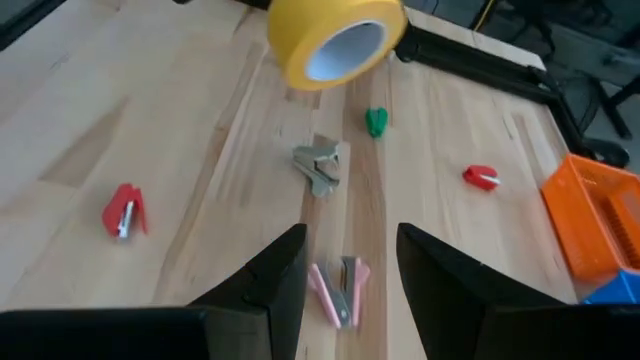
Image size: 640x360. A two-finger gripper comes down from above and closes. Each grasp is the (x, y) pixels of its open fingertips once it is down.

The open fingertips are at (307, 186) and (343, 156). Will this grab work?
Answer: Yes

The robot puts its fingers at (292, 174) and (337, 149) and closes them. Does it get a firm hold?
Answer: Yes

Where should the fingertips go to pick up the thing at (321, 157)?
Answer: [[285, 168], [343, 157]]

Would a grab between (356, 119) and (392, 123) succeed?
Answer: Yes

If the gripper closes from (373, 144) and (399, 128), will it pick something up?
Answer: No

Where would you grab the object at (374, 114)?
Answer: [[359, 122], [390, 127]]

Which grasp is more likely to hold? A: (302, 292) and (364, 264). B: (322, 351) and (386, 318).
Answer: A

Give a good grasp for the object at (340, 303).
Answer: [[309, 310], [374, 286]]

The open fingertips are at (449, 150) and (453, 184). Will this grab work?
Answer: No

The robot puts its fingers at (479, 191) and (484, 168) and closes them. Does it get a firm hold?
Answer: Yes

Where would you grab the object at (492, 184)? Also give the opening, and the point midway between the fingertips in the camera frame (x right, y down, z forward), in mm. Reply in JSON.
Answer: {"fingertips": [[477, 161], [478, 194]], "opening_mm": 56, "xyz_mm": [189, -4, 405]}

